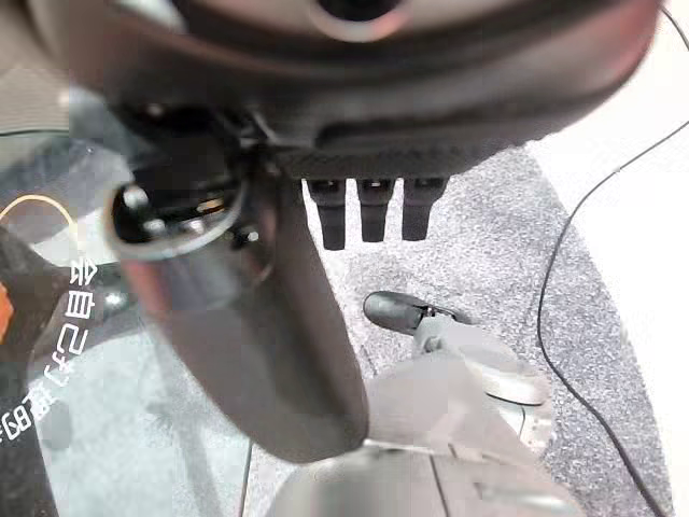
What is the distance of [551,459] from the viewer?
1.708ft

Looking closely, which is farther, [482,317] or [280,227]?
[482,317]

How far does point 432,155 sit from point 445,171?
0.037 ft

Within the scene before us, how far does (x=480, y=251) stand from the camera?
577mm

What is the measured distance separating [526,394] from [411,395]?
13.2 centimetres

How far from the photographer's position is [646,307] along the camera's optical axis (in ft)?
1.709

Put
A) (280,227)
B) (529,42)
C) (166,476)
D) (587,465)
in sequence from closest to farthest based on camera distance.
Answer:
(529,42)
(280,227)
(587,465)
(166,476)

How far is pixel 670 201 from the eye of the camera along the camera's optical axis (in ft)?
1.761

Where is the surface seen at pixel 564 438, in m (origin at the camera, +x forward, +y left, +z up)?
(0.521, -0.356, -0.277)

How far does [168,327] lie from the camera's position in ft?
0.210

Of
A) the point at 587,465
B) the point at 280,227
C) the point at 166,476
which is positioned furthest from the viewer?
the point at 166,476

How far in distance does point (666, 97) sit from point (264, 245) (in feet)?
2.676

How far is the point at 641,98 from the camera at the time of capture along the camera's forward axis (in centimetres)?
56.6

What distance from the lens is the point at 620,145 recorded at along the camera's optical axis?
561mm

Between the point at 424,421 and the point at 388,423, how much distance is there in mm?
19

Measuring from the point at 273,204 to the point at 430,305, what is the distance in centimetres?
52.3

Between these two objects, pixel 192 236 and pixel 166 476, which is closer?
pixel 192 236

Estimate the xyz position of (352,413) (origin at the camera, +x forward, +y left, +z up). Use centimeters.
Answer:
(10.3, -0.3, -4.6)

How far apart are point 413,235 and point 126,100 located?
4.92 inches

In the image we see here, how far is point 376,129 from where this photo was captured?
54mm

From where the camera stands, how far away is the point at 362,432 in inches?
4.51

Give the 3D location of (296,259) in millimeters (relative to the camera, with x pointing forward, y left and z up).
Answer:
(70, 10, 2)

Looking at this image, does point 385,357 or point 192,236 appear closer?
point 192,236
